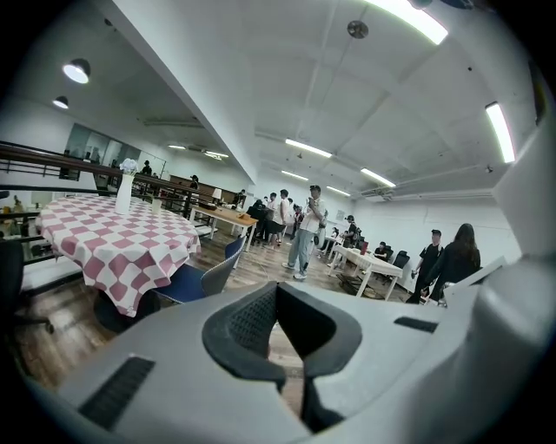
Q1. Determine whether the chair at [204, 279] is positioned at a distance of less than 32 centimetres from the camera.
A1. no

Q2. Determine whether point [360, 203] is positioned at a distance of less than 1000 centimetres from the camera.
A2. yes

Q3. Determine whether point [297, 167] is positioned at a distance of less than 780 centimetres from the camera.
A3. yes

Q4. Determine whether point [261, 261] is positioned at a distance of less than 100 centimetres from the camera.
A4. no

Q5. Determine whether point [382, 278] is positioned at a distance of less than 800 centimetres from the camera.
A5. yes

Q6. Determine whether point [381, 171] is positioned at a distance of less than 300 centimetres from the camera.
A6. no

